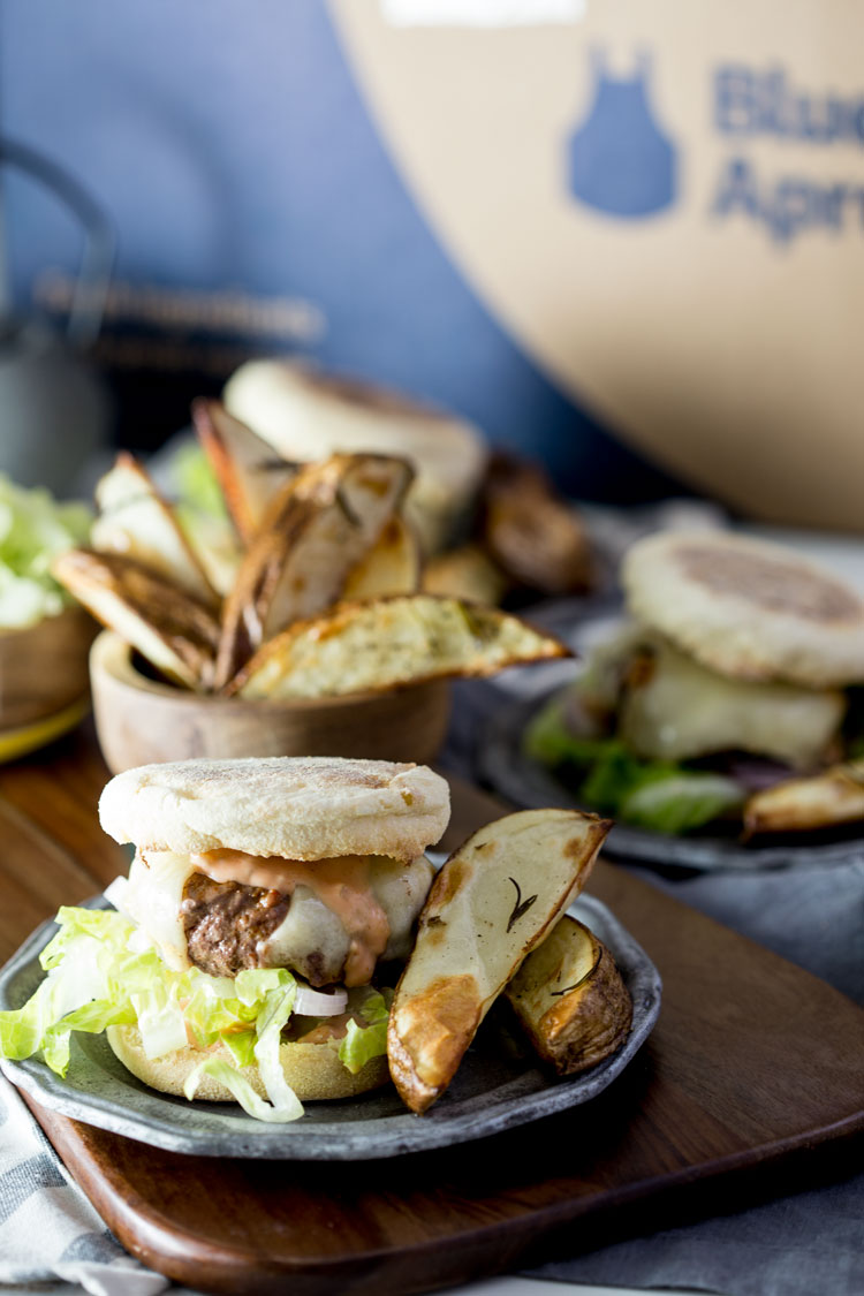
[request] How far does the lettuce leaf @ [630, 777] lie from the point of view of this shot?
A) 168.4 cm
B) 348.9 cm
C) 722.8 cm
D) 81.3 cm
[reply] D)
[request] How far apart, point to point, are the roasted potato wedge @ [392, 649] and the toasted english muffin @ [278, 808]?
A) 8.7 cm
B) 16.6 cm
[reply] B)
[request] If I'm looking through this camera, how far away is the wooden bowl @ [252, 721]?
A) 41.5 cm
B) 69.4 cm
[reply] B)
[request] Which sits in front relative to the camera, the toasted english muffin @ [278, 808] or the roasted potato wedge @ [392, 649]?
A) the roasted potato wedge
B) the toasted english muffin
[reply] B)
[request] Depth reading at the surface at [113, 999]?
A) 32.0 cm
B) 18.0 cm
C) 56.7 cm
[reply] C)
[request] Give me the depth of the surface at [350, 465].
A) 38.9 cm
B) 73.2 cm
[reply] B)
